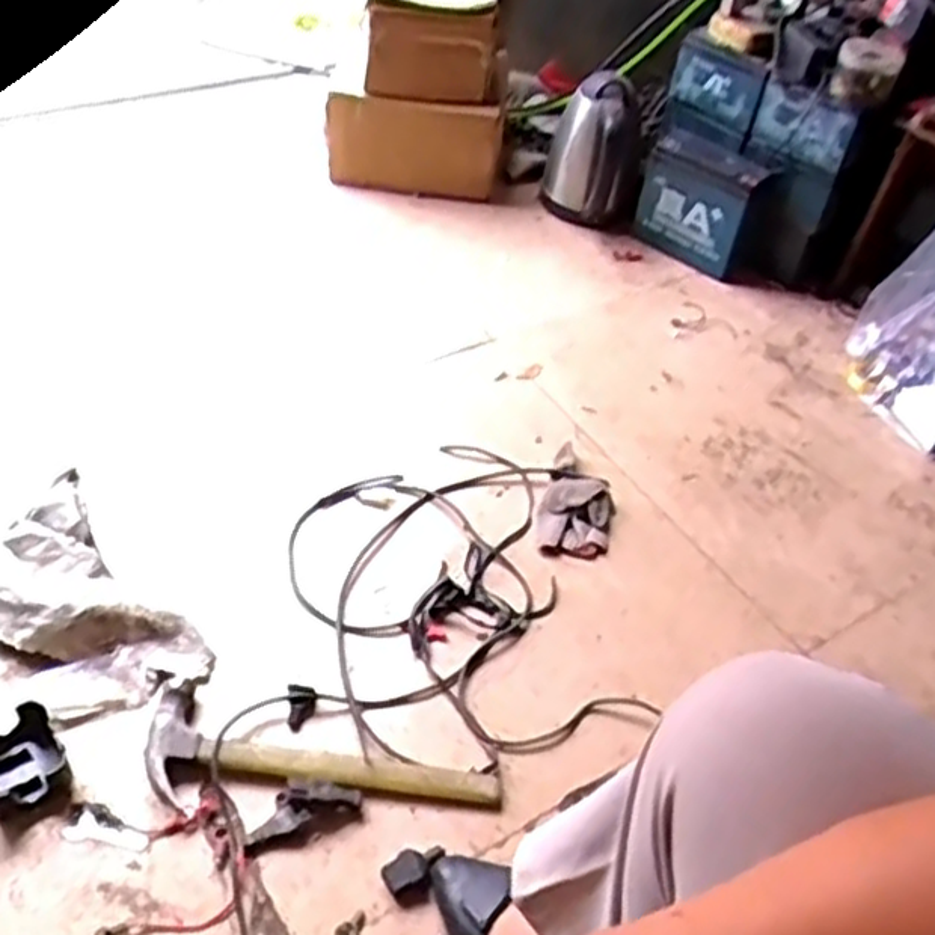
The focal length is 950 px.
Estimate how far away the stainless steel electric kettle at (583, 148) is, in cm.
156.7
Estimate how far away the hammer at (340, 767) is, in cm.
86.2
